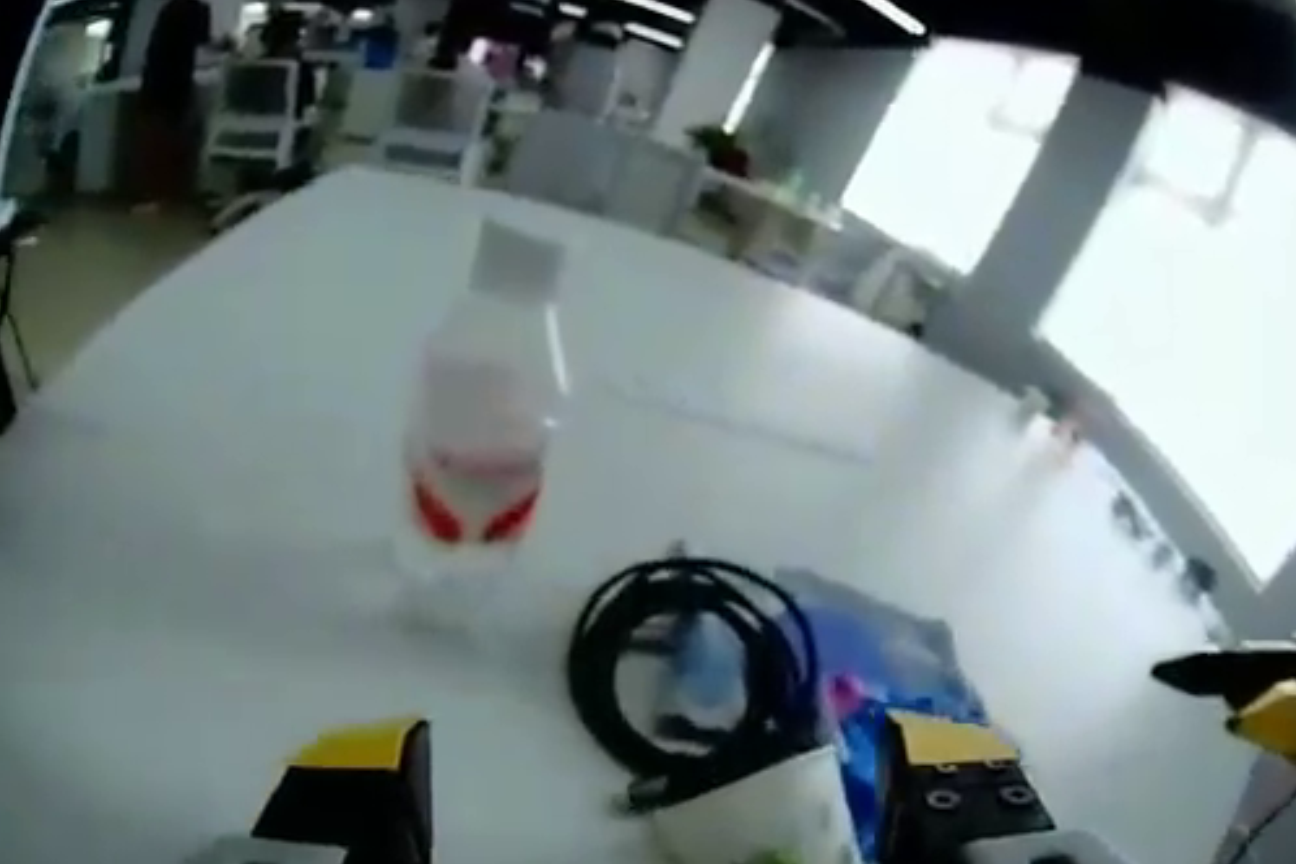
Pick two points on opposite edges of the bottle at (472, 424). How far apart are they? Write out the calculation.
Actual size ≈ 4.8 cm
Edge pixels: (411, 409), (548, 443)
Size in the image = sqrt((548 - 411)^2 + (443 - 409)^2) = 141 px
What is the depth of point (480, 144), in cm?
202.1
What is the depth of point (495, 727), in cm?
21.4
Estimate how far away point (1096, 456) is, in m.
1.355
